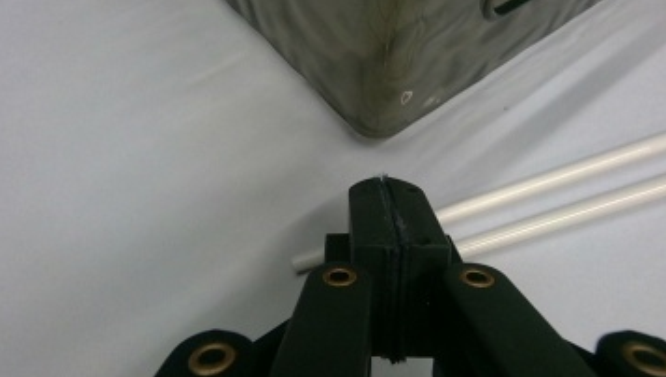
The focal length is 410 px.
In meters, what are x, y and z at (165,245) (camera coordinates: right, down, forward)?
(-0.049, 0.017, 0.120)

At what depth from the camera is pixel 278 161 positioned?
0.431 feet

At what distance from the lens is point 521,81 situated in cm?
14.4

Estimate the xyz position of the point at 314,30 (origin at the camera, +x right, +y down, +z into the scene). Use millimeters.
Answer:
(-5, -46, 118)

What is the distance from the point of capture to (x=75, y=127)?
0.455 feet

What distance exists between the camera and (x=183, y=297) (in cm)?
11.3

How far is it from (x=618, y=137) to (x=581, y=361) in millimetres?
112

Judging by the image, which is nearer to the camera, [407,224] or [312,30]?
[407,224]

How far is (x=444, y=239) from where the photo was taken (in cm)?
7.6

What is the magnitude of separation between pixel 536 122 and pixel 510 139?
0.012 meters

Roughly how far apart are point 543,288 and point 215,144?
10.9 centimetres

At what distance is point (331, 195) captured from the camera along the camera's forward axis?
0.126 m

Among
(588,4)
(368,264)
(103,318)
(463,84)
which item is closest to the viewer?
(368,264)

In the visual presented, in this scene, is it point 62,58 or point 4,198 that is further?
point 62,58

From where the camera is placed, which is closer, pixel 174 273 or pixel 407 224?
pixel 407 224

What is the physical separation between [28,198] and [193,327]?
6.8 centimetres

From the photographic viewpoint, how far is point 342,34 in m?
0.107

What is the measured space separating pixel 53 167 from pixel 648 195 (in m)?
0.189

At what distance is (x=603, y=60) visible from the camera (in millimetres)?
148

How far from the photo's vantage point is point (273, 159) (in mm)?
132

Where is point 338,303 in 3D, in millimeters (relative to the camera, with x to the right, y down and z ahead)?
(1, 18, 64)

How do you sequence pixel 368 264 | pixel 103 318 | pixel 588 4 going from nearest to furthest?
1. pixel 368 264
2. pixel 103 318
3. pixel 588 4

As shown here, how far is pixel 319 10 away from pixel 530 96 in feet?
0.269
